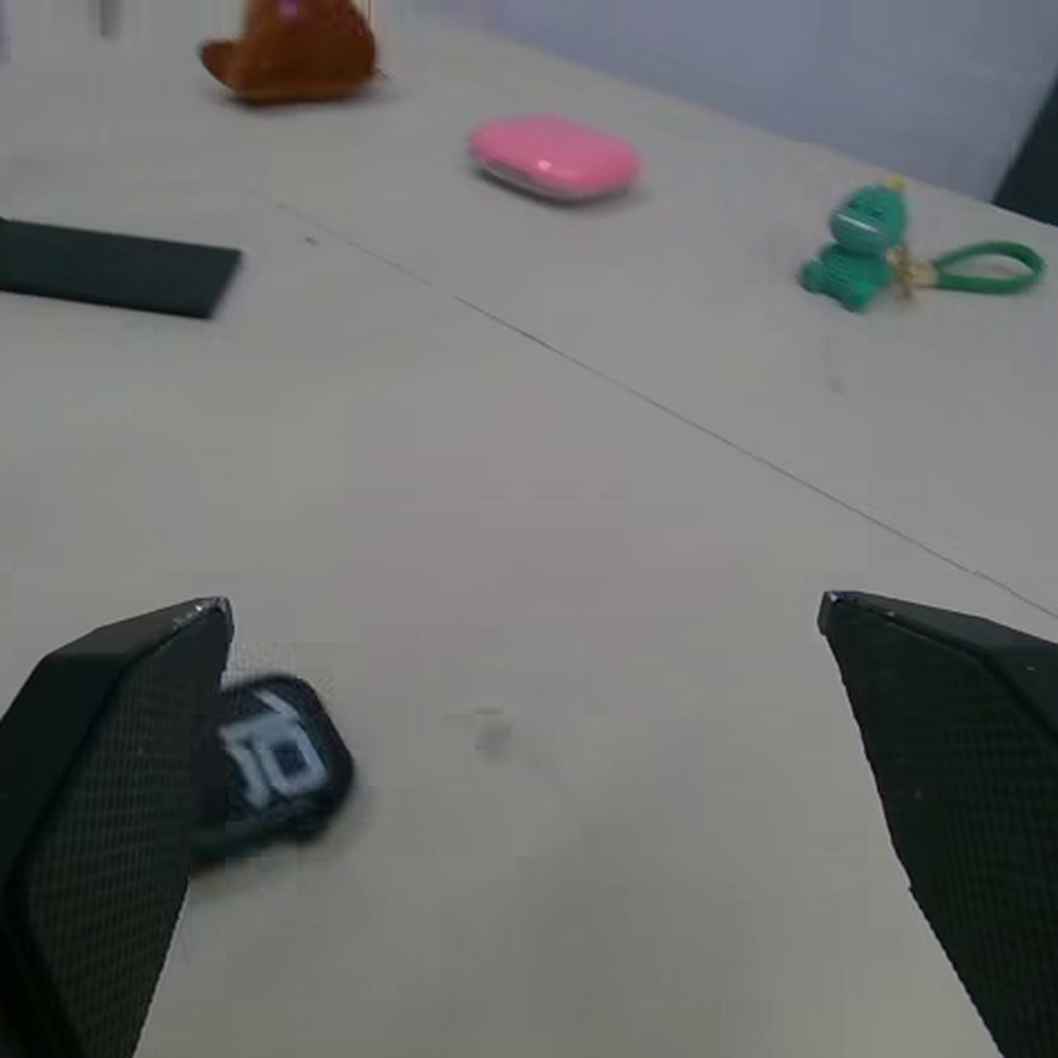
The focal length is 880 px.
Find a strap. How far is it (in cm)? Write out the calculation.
Pixel: (978, 284)
Edges: (934, 267), (1043, 267)
Apparent size = 1043 - 934 = 109 px
Physical size ≈ 5.3 cm
Depth = focal length * physical size / apparent size = 880 * 5.3 / 109 = 42.8 cm
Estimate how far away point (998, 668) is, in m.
0.073
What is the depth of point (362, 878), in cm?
15.3
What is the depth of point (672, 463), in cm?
27.1
